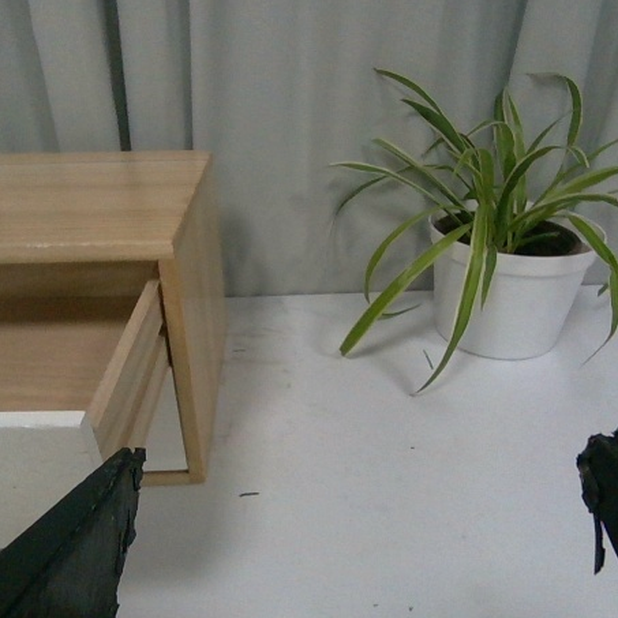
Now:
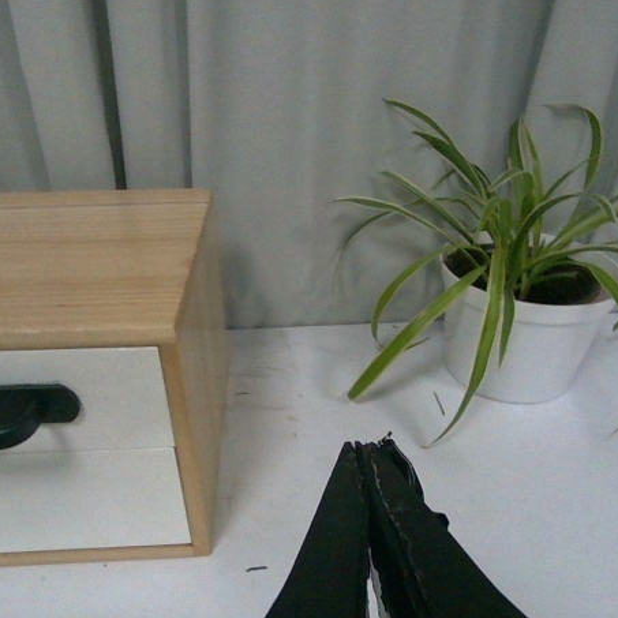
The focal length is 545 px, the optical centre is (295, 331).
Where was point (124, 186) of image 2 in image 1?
[129, 149]
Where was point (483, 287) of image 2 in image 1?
[467, 241]
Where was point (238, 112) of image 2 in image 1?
[236, 80]
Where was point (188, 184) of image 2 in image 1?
[189, 147]
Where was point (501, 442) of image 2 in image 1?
[486, 392]
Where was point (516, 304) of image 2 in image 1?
[498, 256]
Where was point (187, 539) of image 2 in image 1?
[184, 467]
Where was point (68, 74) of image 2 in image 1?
[78, 41]
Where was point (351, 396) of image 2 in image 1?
[343, 351]
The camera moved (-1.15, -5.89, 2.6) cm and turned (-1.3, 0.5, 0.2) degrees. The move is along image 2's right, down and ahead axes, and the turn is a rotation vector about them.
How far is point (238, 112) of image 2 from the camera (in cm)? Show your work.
In image 1: (236, 80)
Lens distortion: small
Corrected for the turn = (236, 80) rotated by (1.3, -0.5, -0.2) degrees = (230, 65)
Parallax in y = 65 − 112 = -47 px
Pixels from centre = 65 − 331 = -266 px
Depth = (focal length × move down − pixels from centre × move ahead) ÷ parallax = (545 × (-5.89) − (-266) × 2.6) ÷ (-47) = (-3210.05 − (-691.6)) ÷ (-47) = -2518.45 ÷ (-47) = 53.6 cm
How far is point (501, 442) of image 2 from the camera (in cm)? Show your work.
In image 1: (486, 392)
Lens distortion: small
Corrected for the turn = (486, 392) rotated by (1.3, -0.5, -0.2) degrees = (480, 379)
Parallax in y = 379 − 442 = -63 px
Pixels from centre = 379 − 331 = 48 px
Depth = (focal length × move down − pixels from centre × move ahead) ÷ parallax = (545 × (-5.89) − 48 × 2.6) ÷ (-63) = (-3210.05 − 124.8) ÷ (-63) = -3334.85 ÷ (-63) = 52.9 cm
